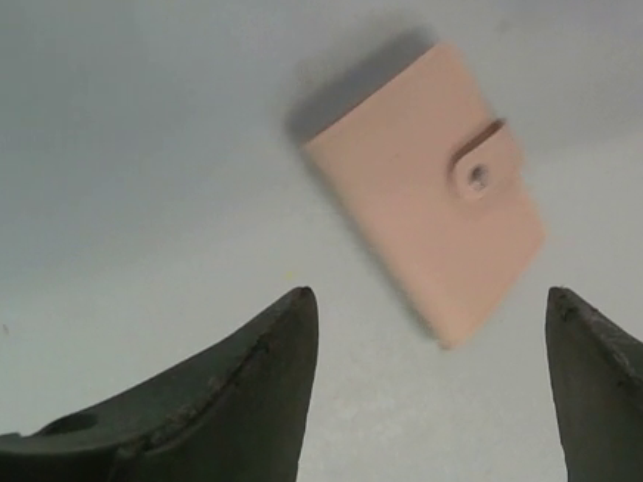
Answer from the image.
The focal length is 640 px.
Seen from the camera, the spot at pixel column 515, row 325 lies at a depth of 29.0 centimetres.
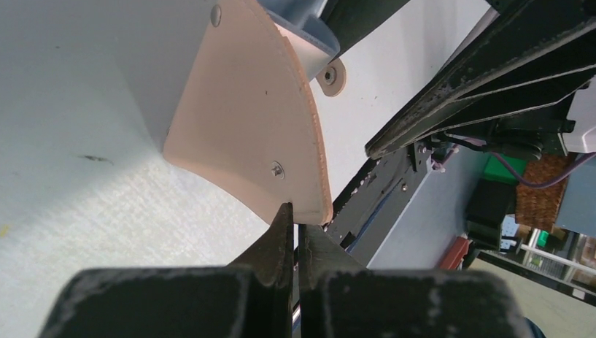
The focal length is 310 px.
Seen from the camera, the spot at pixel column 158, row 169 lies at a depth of 16.8 centimetres.
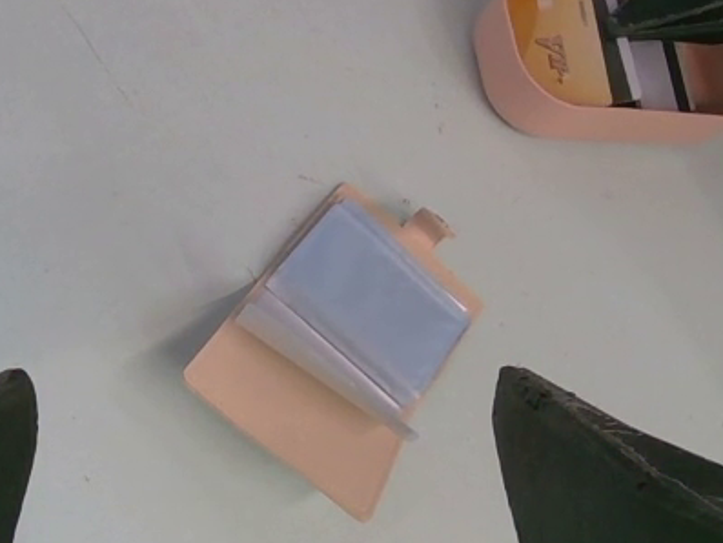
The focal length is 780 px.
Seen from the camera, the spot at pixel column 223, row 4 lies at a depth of 44.0 centimetres.
